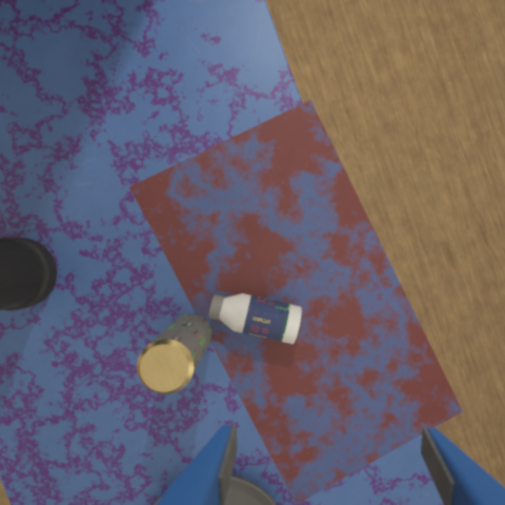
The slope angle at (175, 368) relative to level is 0°.
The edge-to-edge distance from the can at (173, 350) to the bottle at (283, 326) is 0.009 meters.
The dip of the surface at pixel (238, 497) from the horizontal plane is 0°.
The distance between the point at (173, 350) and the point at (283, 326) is 0.139 meters.
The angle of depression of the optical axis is 88°.
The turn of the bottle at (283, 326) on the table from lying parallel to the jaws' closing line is 14°.
